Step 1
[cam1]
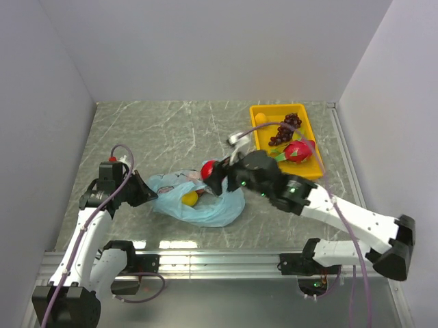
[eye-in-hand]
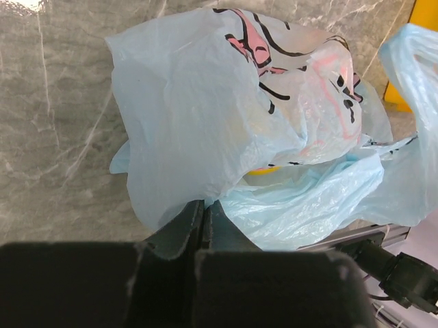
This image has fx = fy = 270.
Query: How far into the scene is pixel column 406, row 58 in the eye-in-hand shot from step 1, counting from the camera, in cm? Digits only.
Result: 20.6
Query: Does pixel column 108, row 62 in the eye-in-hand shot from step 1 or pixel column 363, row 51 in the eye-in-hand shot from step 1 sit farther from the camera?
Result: pixel column 363, row 51 in the eye-in-hand shot from step 1
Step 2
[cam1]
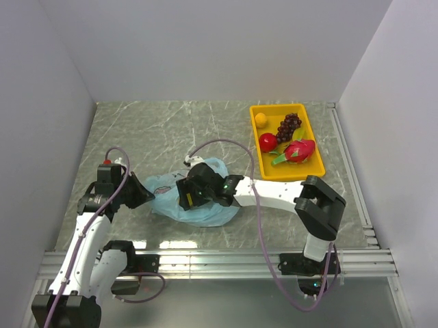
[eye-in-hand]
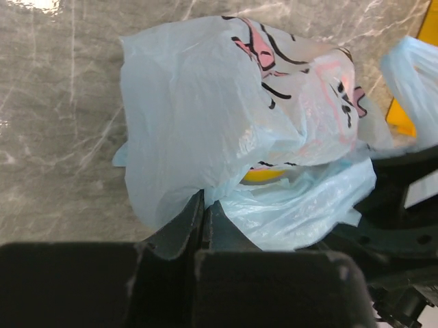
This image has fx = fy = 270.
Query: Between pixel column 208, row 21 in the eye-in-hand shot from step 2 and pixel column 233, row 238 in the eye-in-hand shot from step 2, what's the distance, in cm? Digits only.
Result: 15.6
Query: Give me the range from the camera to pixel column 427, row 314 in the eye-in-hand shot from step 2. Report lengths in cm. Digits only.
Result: 44.4
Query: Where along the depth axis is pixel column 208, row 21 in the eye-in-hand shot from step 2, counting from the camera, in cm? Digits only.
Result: 18.1
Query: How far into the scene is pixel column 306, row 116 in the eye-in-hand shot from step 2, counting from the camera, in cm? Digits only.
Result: 16.4
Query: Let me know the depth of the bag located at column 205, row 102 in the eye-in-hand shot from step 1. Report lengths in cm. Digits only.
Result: 13.3
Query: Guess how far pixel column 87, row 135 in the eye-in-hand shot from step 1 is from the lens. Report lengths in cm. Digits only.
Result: 20.7
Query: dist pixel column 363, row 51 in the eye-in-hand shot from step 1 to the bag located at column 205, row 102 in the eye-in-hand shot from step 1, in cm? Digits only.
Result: 33.4
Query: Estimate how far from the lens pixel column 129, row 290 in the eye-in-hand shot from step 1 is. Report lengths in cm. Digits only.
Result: 3.3
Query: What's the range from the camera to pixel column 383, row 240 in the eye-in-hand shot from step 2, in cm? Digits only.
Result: 16.0
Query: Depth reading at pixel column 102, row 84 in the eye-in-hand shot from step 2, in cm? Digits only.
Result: 20.4
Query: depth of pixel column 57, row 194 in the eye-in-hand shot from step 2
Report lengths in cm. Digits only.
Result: 21.3
